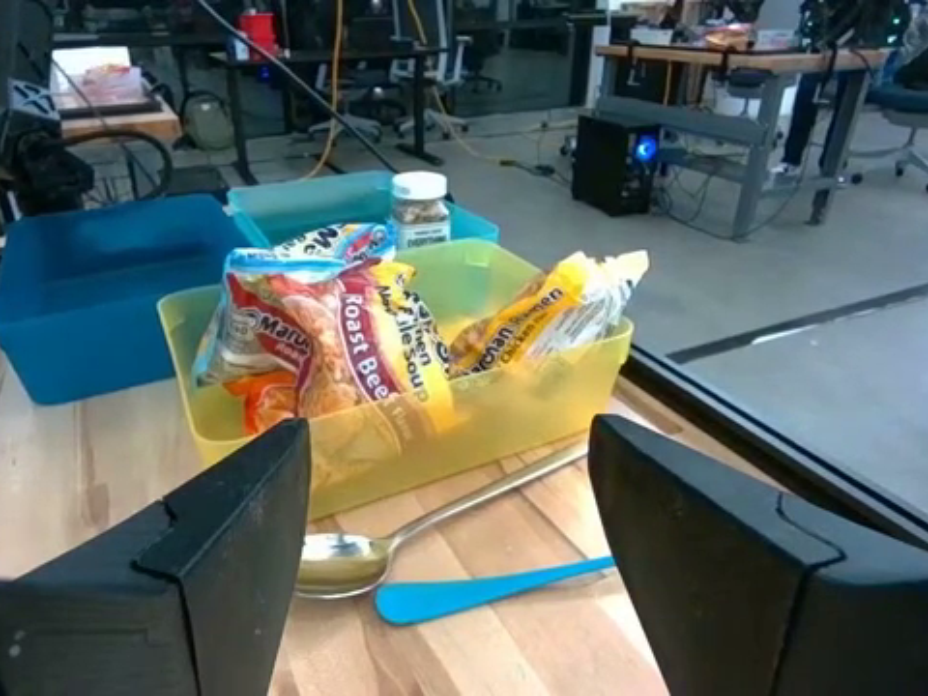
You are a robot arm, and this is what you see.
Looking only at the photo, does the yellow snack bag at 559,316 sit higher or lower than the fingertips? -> In the photo, the yellow snack bag at 559,316 appears higher than the fingertips.
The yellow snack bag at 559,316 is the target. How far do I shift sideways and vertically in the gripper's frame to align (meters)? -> The sideways and vertical offset from the gripper's axis to the yellow snack bag at 559,316 is 0.070m to the right and 0.047m down.
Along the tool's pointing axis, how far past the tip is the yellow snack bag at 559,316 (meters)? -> Ignoring sideways offset, the yellow snack bag at 559,316 is ahead of the fingertips along the approach axis by 0.220m.
